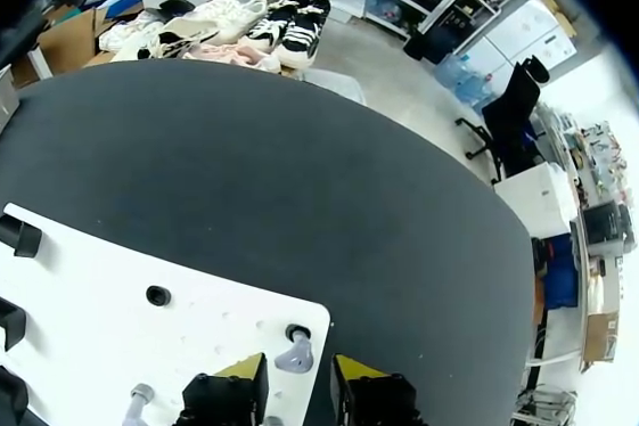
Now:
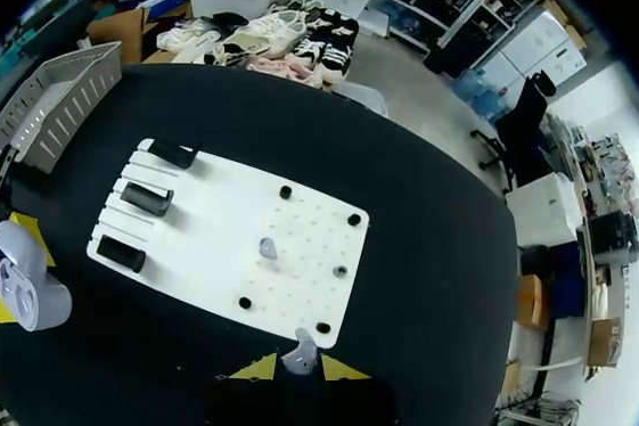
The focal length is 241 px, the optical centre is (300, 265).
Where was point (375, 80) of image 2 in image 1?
[351, 67]
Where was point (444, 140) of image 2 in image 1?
[428, 129]
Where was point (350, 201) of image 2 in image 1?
[293, 282]
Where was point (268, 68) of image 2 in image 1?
[210, 56]
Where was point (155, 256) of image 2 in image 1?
[36, 390]
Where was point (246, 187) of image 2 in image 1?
[100, 284]
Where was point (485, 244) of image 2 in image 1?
[506, 292]
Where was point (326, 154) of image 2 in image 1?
[247, 185]
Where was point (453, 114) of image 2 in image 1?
[436, 101]
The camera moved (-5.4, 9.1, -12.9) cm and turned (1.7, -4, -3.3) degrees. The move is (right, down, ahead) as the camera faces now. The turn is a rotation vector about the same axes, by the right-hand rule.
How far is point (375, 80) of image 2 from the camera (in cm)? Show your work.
Same point in image 1: (351, 67)
Lens distortion: too large to triangulate
Depth ≈ 139.7 cm
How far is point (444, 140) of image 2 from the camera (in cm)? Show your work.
Same point in image 1: (428, 129)
Lens distortion: too large to triangulate
Depth ≈ 143.6 cm
